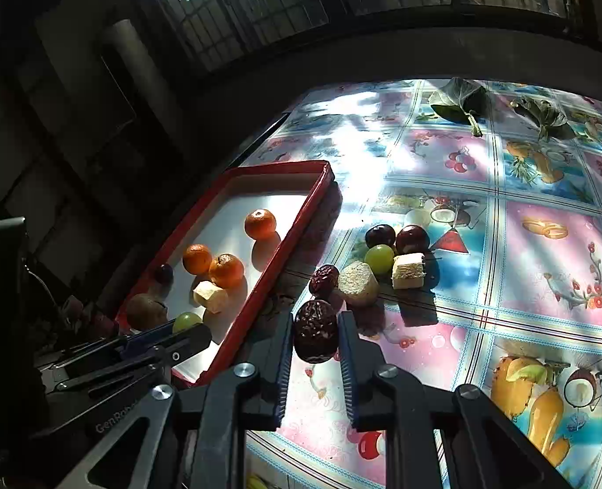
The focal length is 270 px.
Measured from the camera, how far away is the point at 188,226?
377 mm

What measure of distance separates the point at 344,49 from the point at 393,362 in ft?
4.639

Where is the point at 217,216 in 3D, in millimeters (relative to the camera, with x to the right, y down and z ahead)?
(-125, -43, 390)

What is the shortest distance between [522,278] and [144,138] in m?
1.945

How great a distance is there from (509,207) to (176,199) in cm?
147.3

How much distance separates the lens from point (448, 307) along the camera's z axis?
0.176 metres

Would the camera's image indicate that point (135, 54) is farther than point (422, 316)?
Yes

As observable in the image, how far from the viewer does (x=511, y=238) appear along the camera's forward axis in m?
0.186

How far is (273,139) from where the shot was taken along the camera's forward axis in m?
0.524

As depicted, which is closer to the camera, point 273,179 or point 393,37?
point 273,179

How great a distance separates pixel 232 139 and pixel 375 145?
5.634 ft

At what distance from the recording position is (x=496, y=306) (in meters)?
0.159

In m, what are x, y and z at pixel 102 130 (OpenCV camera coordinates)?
(-1.308, -0.757, 1.304)

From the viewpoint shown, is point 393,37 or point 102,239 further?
point 102,239

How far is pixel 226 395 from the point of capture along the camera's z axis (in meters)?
0.065

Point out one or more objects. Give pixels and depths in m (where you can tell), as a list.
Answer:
- green grape [380,258]: 0.210 m
- tray [272,270]: 0.243 m
- dark red jujube [316,331]: 0.110 m
- glossy fruit-print cloth [558,279]

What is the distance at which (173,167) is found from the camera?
1709 mm

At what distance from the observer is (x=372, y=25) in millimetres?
938
